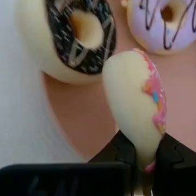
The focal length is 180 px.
- Is the surface at (119, 75) less than 30 mm from the camera?
(A) No
(B) Yes
- A
- what is distance of the surface at (180, 43) to the camera
(A) 178 mm
(B) 102 mm
- A
- Please estimate how far the surface at (119, 75) lies from the surface at (25, 84).
(A) 155 mm
(B) 108 mm
- B
